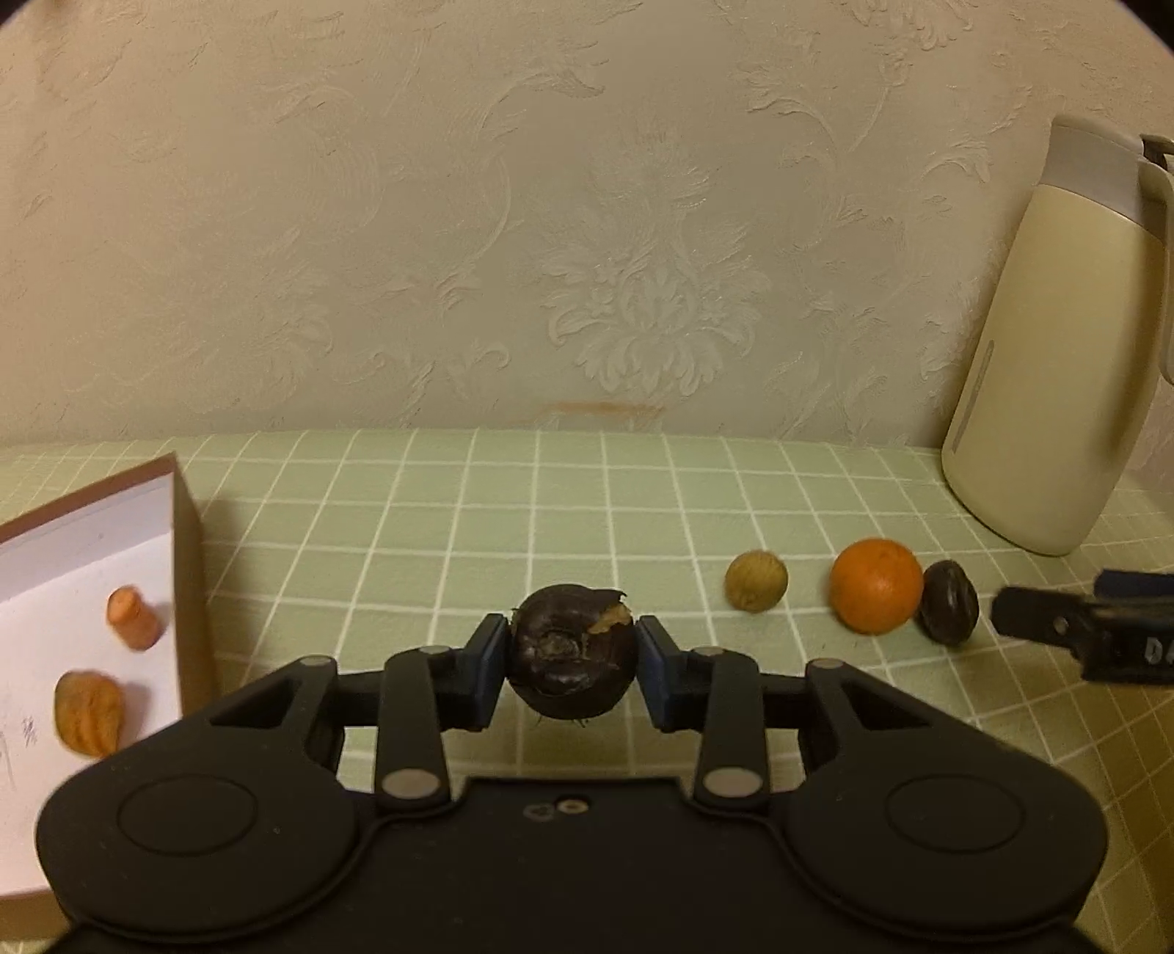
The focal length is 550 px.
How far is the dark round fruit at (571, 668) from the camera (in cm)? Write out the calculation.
Actual size: about 3.5 cm
Edges: (567, 720), (579, 586)
Size in pixels = sqrt((579 - 567)^2 + (720 - 586)^2) = 135 px
Depth = focal length * actual size / size in pixels = 550 * 3.5 / 135 = 14.3 cm
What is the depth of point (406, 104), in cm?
23.0
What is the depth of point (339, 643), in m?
0.199
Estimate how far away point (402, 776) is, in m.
0.061
